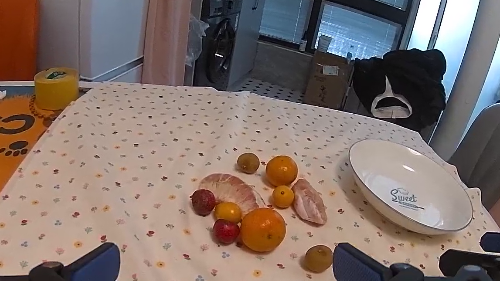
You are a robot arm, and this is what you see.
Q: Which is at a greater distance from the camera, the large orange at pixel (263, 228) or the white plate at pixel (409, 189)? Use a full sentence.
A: Checking the large orange at pixel (263, 228) against the white plate at pixel (409, 189), the farther from the camera turns out to be the white plate.
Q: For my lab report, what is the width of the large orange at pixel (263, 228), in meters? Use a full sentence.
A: The large orange at pixel (263, 228) has a width of 0.042 m.
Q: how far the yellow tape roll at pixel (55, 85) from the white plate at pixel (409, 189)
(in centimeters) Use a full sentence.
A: The yellow tape roll at pixel (55, 85) and the white plate at pixel (409, 189) are 58.4 cm apart.
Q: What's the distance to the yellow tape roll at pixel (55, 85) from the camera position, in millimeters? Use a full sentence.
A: From the lens, the yellow tape roll at pixel (55, 85) is about 465 mm away.
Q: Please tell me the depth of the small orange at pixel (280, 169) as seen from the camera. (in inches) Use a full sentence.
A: The depth of the small orange at pixel (280, 169) is 15.4 in.
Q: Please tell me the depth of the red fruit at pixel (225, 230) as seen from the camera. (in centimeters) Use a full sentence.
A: The camera is separated from the red fruit at pixel (225, 230) by 30.4 cm.
